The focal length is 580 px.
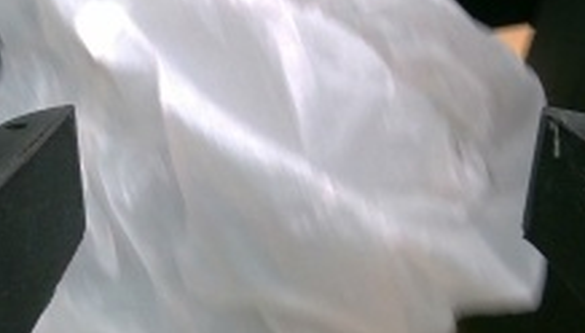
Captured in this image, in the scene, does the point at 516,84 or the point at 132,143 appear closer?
the point at 132,143

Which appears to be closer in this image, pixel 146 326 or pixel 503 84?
pixel 146 326

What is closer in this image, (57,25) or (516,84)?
(57,25)

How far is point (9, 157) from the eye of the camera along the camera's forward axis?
78 millimetres

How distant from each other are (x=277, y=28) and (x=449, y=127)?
0.224ft

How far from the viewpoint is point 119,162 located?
0.511ft

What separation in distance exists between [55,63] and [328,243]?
88 millimetres

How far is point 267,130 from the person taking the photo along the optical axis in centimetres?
15.0

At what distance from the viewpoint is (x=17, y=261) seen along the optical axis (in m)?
0.076

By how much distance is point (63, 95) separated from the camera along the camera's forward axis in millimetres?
156

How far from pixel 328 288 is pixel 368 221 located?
0.067 feet

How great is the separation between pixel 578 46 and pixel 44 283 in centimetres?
15.0

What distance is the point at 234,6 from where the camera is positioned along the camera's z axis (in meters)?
0.155

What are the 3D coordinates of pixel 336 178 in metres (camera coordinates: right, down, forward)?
(0.011, 0.003, 0.155)

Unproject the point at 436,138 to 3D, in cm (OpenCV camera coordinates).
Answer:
(4.5, -0.9, 18.8)

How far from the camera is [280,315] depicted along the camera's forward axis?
15.8 centimetres

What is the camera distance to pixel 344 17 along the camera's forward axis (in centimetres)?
18.6

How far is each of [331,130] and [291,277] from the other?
4.0 cm

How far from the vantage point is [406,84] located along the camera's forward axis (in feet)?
0.606

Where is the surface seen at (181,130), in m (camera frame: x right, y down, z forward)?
(-0.028, -0.009, 0.144)
